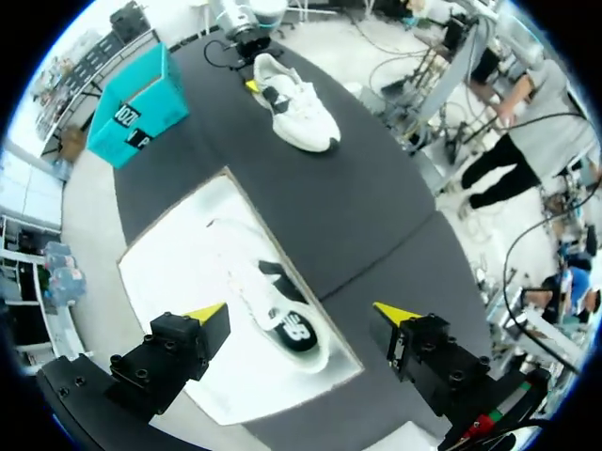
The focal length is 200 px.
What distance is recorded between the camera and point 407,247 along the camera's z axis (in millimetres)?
369

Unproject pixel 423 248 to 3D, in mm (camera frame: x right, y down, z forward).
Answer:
(260, 37, 370)

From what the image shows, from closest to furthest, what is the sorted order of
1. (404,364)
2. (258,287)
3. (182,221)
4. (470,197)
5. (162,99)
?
(404,364) → (258,287) → (182,221) → (162,99) → (470,197)

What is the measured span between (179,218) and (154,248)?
7.0 centimetres

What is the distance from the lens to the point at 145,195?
0.373 m

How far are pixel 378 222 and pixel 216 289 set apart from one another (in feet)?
1.036

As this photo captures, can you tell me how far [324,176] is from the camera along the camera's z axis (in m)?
0.388

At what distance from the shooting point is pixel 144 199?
37.1 cm

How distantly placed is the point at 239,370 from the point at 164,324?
0.242m

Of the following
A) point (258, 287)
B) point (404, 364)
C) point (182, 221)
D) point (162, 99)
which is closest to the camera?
point (404, 364)

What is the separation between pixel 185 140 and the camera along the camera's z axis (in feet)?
1.305

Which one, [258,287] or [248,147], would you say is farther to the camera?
[248,147]

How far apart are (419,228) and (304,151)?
0.980 feet

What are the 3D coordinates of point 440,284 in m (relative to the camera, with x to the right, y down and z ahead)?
(0.310, 0.120, 0.358)

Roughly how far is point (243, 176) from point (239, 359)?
337 mm

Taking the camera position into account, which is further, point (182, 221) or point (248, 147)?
point (248, 147)

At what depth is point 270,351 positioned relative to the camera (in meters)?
0.244

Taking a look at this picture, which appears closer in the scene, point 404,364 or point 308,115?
point 404,364

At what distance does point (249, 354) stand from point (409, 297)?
32.1cm

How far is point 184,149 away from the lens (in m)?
0.393

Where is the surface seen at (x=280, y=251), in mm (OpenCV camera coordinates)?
(-29, 27, 261)

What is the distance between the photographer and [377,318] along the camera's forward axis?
10.4cm

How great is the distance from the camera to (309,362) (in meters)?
0.238
